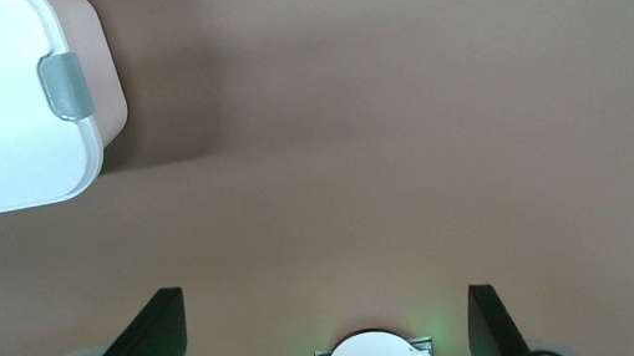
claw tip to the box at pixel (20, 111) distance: 17.4 inches
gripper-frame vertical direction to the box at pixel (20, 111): up
